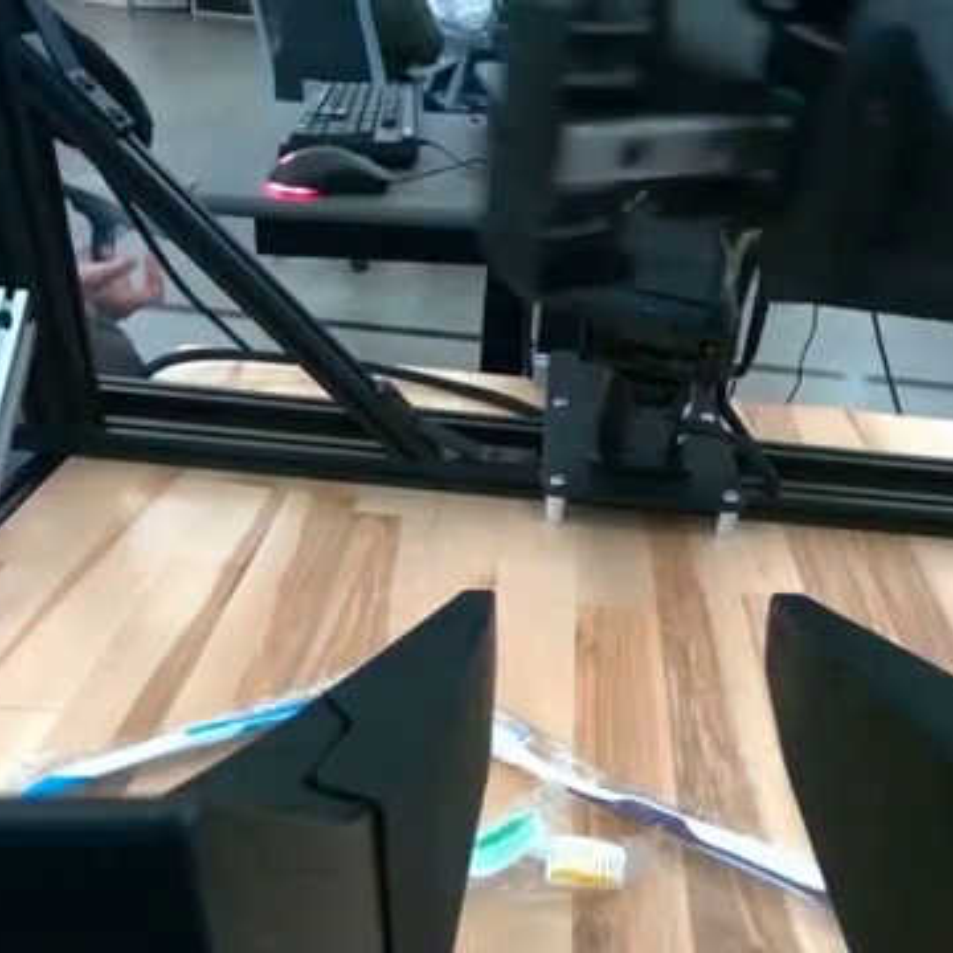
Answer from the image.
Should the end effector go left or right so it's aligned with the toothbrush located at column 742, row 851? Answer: right
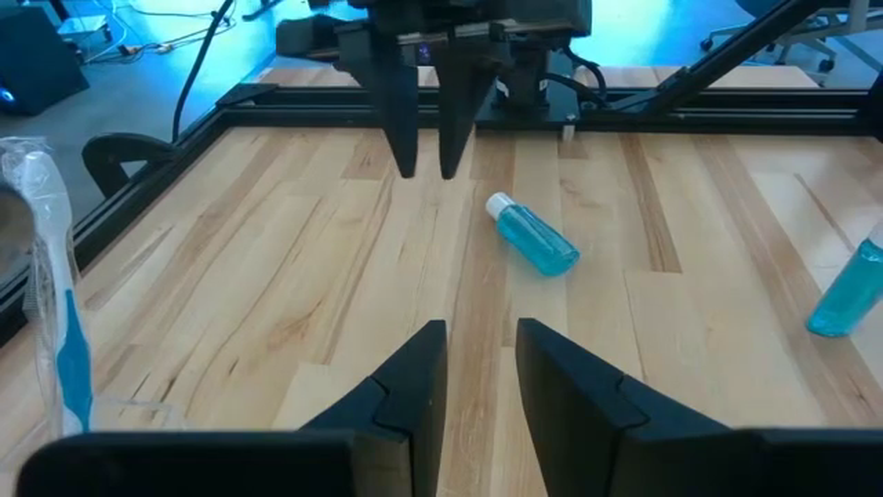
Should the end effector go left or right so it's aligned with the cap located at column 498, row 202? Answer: right
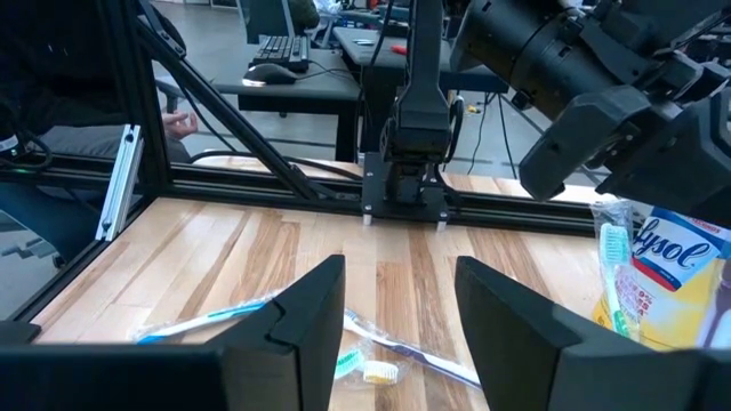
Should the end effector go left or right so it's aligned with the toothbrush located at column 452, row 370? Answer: right
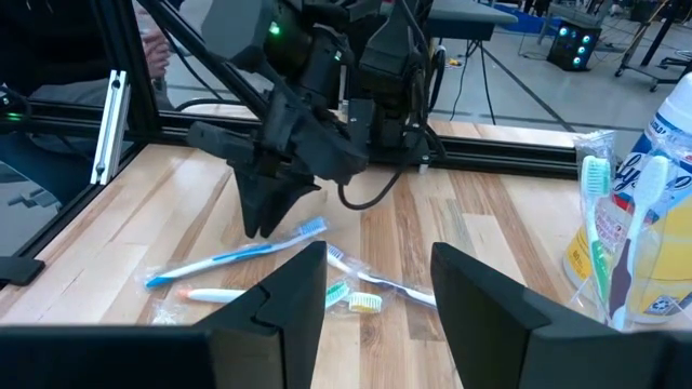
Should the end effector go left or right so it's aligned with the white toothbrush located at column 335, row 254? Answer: left
